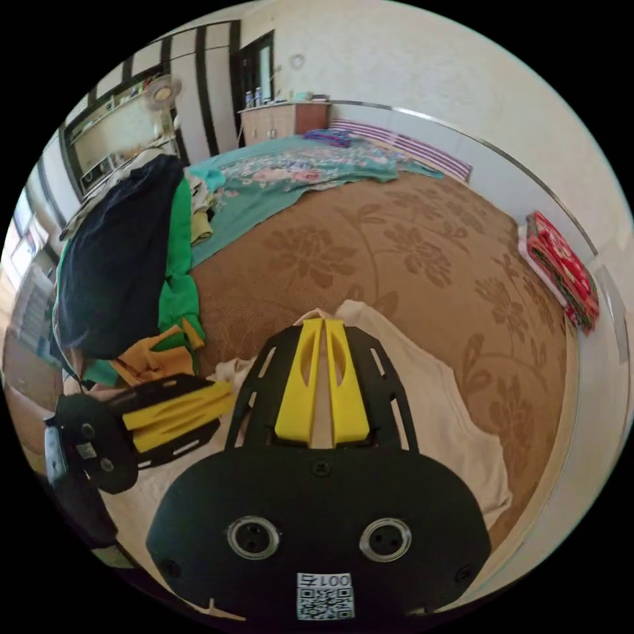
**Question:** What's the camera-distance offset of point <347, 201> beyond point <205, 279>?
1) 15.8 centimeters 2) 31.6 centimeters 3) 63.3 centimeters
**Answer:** 1) 15.8 centimeters

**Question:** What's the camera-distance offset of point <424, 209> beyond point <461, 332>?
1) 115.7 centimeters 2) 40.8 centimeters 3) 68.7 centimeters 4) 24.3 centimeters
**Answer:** 4) 24.3 centimeters

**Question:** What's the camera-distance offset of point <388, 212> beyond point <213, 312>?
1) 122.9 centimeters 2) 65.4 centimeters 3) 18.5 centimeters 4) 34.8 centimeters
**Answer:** 3) 18.5 centimeters

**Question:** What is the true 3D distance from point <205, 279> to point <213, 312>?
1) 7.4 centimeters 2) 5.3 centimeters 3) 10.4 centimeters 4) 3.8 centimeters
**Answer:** 3) 10.4 centimeters

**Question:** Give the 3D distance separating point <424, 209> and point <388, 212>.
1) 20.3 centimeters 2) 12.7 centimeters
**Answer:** 1) 20.3 centimeters

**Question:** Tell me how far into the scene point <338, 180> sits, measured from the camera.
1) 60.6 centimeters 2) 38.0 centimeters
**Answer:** 1) 60.6 centimeters

